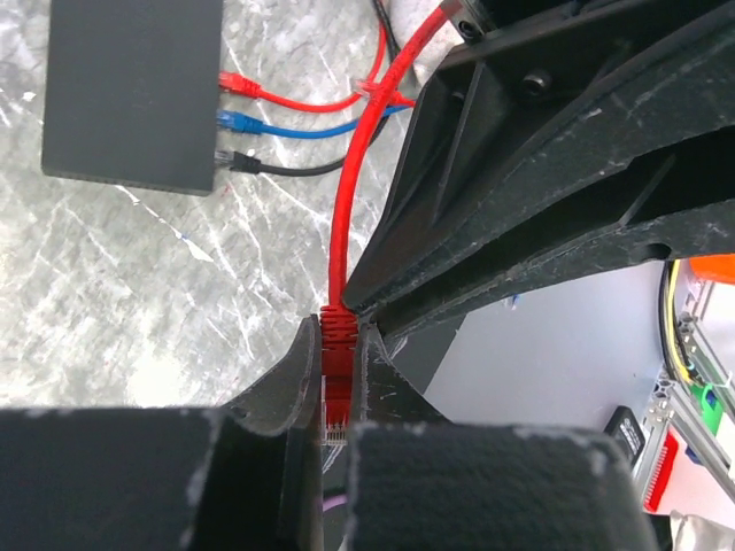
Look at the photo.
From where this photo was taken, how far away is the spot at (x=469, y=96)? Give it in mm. 120
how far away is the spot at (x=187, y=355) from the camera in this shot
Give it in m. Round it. 0.33
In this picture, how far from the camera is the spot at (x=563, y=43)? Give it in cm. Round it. 10
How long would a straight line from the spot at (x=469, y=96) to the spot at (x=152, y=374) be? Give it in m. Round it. 0.29
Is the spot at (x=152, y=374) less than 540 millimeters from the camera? Yes
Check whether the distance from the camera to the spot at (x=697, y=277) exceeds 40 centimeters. Yes
